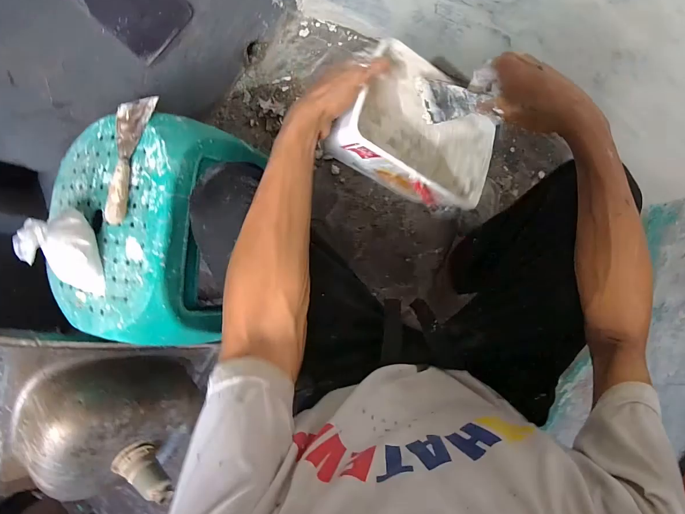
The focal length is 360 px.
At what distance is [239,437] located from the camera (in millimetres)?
228

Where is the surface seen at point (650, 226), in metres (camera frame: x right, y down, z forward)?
(0.815, -0.080, 0.681)

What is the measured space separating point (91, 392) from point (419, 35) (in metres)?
0.999

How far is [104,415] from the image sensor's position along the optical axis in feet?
1.433

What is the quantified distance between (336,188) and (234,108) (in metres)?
0.363

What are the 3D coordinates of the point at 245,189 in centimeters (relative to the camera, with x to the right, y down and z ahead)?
(-10.7, -7.4, 37.6)

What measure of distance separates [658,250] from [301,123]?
861 mm

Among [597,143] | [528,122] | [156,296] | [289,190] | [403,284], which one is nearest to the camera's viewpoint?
[597,143]

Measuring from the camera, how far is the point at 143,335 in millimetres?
398

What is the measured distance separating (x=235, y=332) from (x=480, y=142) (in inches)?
18.50

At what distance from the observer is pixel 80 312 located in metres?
0.399

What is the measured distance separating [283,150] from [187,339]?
0.947 feet

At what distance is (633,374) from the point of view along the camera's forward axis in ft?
0.793

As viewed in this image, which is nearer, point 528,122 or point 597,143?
point 597,143

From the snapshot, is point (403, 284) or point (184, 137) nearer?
point (184, 137)

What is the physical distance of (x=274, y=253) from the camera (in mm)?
330

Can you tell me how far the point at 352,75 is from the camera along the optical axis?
1.232ft

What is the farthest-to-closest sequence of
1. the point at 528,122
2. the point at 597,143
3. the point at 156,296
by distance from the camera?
the point at 156,296
the point at 528,122
the point at 597,143

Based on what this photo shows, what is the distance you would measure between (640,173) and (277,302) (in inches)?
35.57

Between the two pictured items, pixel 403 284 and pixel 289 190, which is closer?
pixel 289 190

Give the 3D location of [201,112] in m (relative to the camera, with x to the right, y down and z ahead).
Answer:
(-0.373, -0.371, 0.822)

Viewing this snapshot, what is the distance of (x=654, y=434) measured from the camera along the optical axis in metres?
0.175

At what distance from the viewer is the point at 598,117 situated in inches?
9.37
